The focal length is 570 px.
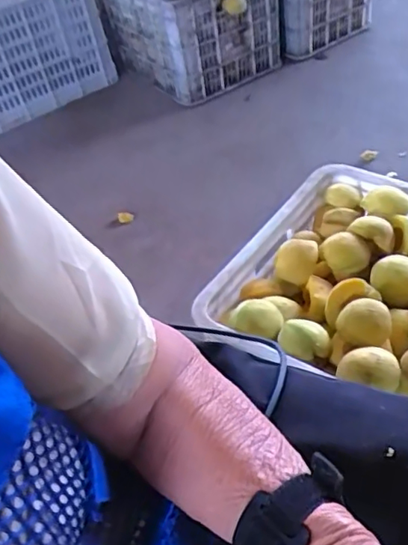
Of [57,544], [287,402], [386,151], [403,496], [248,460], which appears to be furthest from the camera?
[386,151]

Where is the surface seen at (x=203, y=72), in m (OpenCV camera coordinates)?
(0.004, -0.494, 1.430)

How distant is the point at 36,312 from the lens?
24.7 cm

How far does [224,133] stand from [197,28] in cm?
25.2

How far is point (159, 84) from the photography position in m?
1.538

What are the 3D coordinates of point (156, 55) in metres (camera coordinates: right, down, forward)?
(-0.114, -0.548, 1.480)

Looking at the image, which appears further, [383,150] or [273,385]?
[383,150]

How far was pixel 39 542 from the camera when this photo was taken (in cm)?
24.3

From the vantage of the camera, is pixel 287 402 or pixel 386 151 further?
pixel 386 151

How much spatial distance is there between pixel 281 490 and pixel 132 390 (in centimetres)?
9.1

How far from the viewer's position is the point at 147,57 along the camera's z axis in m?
1.524

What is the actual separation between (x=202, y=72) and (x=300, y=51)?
32.6 centimetres

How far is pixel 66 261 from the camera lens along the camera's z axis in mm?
265

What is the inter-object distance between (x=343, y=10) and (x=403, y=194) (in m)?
0.999

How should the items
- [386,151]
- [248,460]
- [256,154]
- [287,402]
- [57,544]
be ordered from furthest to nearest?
[256,154]
[386,151]
[287,402]
[248,460]
[57,544]

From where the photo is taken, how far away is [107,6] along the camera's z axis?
1.517 meters

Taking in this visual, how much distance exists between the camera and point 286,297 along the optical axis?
2.274 feet

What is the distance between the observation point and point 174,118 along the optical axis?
149.9 centimetres

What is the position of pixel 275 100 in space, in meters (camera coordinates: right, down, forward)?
(0.191, -0.450, 1.493)

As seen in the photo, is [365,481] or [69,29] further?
[69,29]

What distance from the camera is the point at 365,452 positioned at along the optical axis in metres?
0.354

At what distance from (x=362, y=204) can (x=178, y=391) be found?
20.66 inches

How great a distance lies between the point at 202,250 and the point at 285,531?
0.970 meters
